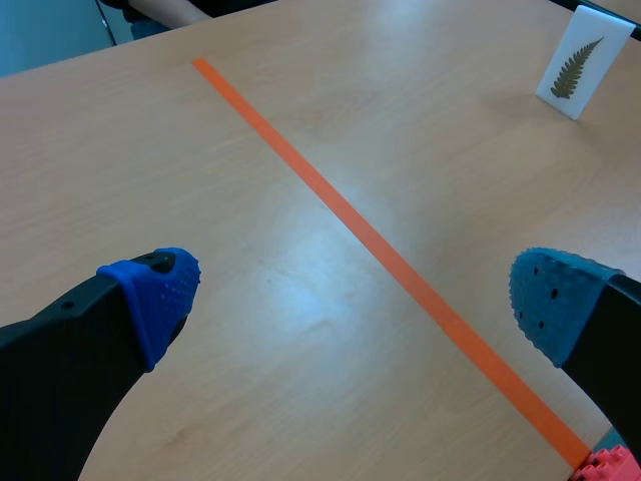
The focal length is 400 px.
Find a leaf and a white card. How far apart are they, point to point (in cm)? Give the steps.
Leaf: at (566, 82), depth: about 47.2 cm
White card: at (595, 37), depth: about 43.0 cm
Gap in the image plane: about 3.2 cm
Depth gap = 47.2 - 43.0 = 4.2 cm
Straight-line distance = sqrt(gap in the image plane^2 + depth gap^2) = sqrt(3.2^2 + 4.2^2) = 5.3 cm
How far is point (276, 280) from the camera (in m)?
0.337
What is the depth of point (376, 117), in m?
0.466
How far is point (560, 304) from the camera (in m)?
0.087
